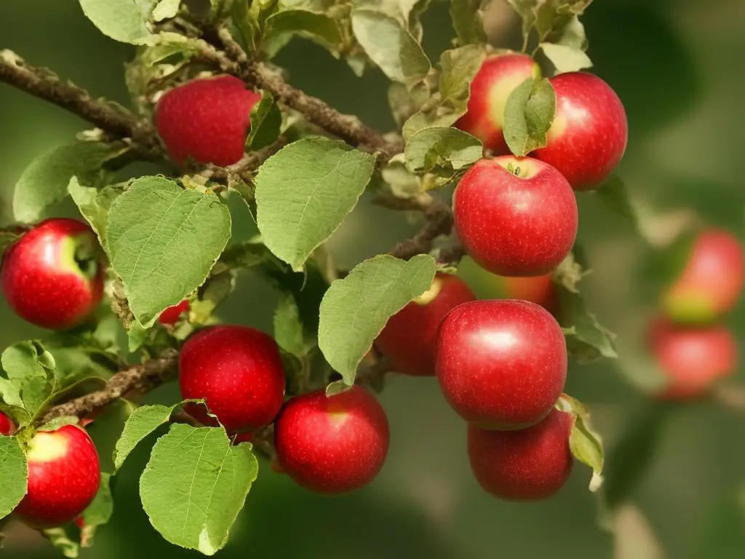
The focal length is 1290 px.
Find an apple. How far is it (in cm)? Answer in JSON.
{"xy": [516, 216], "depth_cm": 70.5}
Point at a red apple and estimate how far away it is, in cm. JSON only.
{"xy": [501, 362], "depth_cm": 71.0}
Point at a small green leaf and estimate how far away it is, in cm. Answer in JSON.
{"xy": [164, 242], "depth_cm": 66.8}
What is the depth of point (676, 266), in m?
0.931
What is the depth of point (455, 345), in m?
0.719
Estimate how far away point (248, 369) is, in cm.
74.4
